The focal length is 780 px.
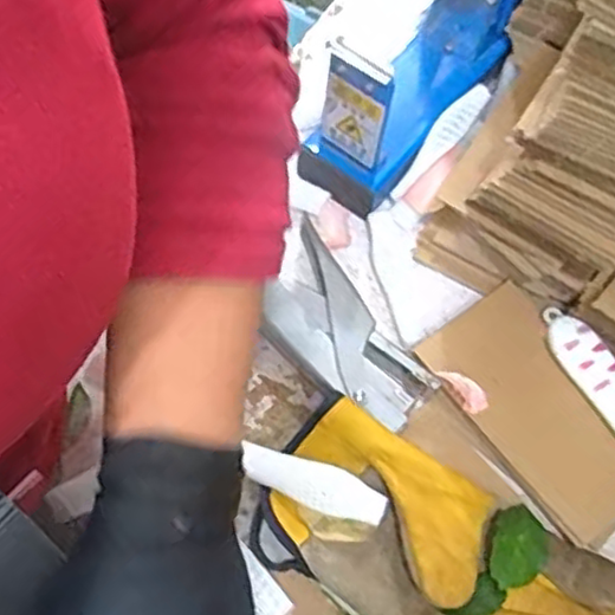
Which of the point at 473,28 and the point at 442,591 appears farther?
the point at 473,28

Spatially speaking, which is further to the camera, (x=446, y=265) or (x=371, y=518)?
(x=446, y=265)

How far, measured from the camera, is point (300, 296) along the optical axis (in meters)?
0.47

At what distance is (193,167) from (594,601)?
303 millimetres

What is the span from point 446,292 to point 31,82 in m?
0.35

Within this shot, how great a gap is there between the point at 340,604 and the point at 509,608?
0.09 metres

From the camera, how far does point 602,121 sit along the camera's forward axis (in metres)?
0.36

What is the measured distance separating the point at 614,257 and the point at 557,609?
18.5cm

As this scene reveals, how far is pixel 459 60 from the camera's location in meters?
0.56

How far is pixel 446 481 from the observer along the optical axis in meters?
0.42

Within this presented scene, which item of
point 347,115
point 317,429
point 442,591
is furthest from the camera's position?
point 347,115

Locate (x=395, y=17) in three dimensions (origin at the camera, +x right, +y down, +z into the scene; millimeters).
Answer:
(71, -239, 655)

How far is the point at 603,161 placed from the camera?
373mm

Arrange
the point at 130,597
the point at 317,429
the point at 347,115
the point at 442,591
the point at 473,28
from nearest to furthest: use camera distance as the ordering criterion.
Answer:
the point at 130,597 < the point at 442,591 < the point at 317,429 < the point at 347,115 < the point at 473,28

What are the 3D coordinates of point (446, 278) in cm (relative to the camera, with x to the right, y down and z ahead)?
(8.9, -1.8, 51.1)

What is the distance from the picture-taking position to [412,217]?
524 mm

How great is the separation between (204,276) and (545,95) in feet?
0.60

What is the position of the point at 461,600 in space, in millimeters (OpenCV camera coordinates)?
(76, 147, 390)

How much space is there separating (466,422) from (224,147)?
0.791 feet

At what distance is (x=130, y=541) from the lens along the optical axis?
286mm

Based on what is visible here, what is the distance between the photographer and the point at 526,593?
0.41 m

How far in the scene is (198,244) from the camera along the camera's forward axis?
0.30m

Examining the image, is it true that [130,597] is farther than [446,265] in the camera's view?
No
